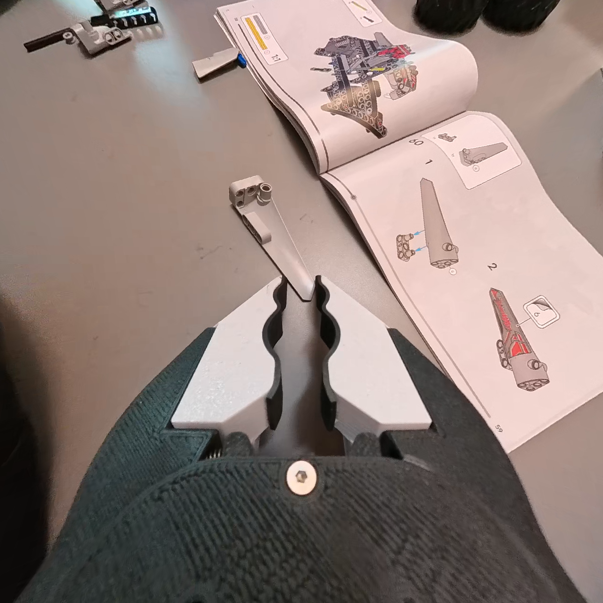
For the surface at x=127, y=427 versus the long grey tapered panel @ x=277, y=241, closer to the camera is the surface at x=127, y=427.
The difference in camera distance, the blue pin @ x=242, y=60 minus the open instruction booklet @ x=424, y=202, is 4.0 centimeters.
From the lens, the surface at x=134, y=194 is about 17.3 centimeters away.
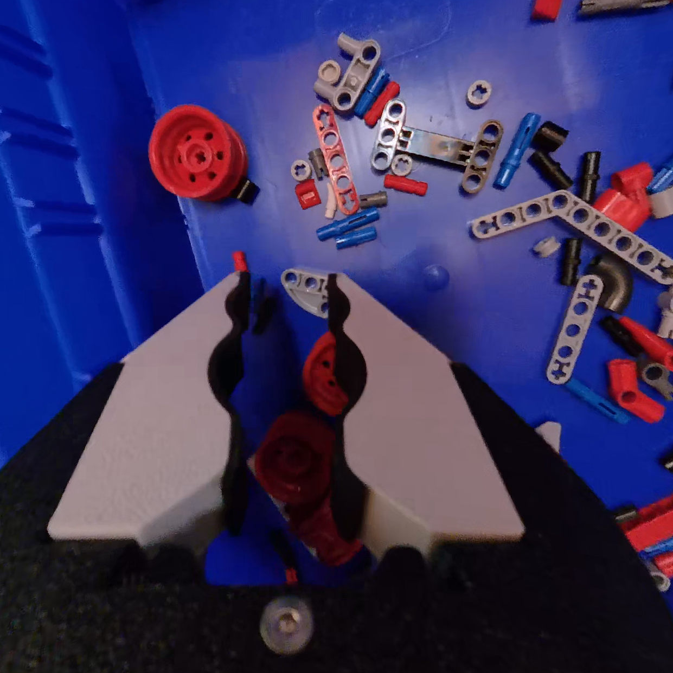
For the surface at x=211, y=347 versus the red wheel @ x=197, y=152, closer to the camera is the surface at x=211, y=347.
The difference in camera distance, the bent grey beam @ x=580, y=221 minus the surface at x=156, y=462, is 8.4 centimeters.
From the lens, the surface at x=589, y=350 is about 16.8 centimeters away.
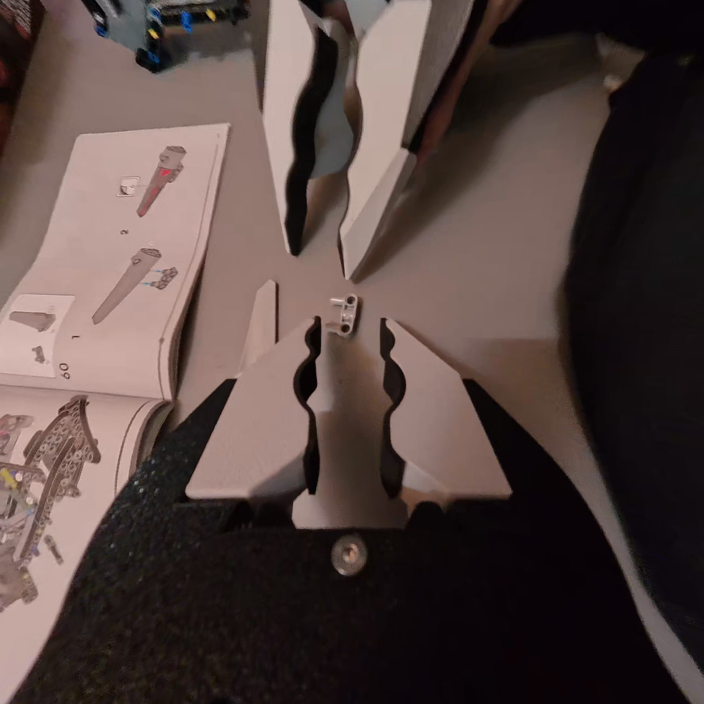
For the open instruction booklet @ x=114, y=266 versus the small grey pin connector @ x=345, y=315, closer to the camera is the small grey pin connector.
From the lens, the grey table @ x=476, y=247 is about 16.4 centimeters away.
